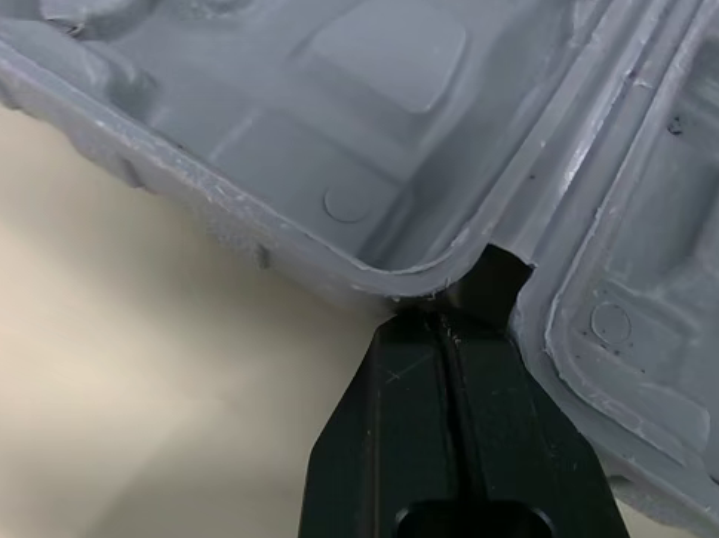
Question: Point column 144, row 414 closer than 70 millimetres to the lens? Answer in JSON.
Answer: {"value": false}

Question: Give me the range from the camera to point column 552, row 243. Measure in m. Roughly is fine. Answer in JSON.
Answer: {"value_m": 0.09}

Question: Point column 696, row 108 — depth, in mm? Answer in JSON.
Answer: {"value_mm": 122}

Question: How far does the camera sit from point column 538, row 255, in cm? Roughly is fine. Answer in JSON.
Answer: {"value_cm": 9}

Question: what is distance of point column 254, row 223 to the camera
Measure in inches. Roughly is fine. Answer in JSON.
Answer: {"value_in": 3}

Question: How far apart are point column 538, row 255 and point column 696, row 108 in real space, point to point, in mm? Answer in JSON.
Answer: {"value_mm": 64}

